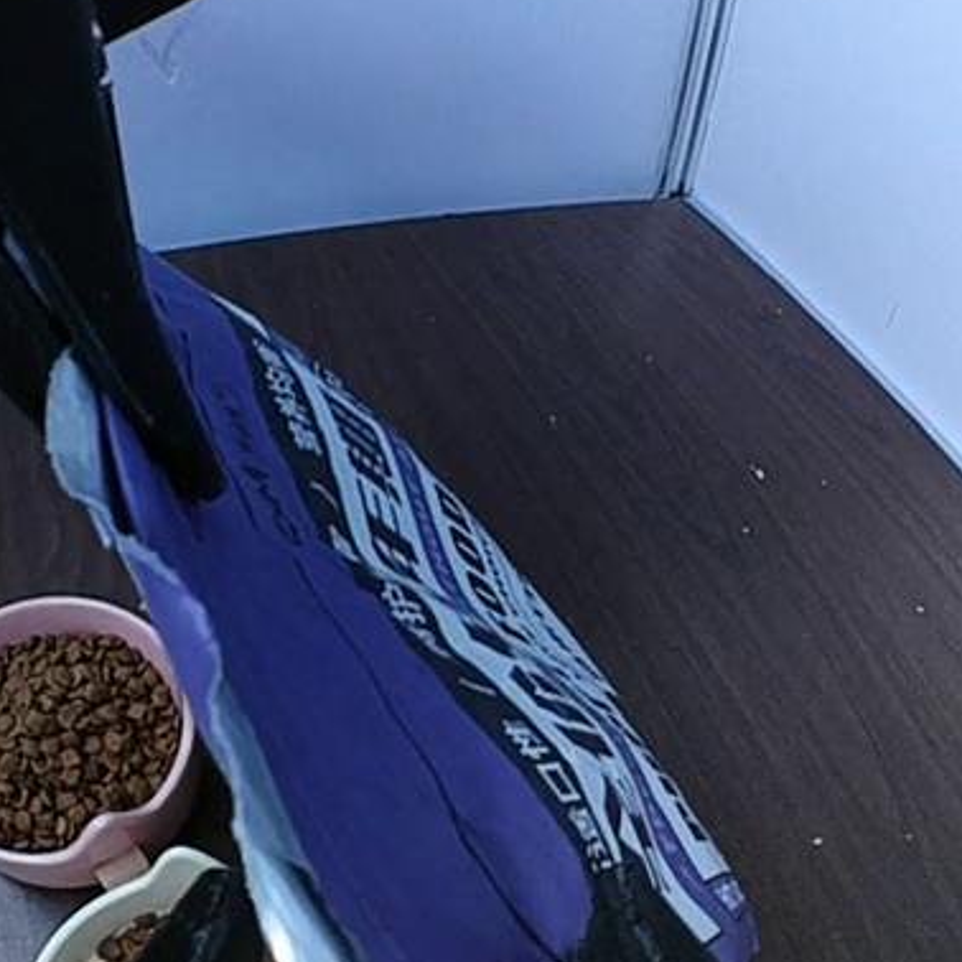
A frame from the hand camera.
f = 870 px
[request] Gripper-frame vertical error to the white bowl at [97, 914], in cm? Use signs: + is down.
[reply] +17.7
[request] Where does the white bowl at [97, 914] sit laterally compared with the fingertips, in cm? Count right as positive.
[reply] -11.5
[request] How far in front of the end effector tip, along its axis, is the white bowl at [97, 914], in cm?
[reply] 11.5
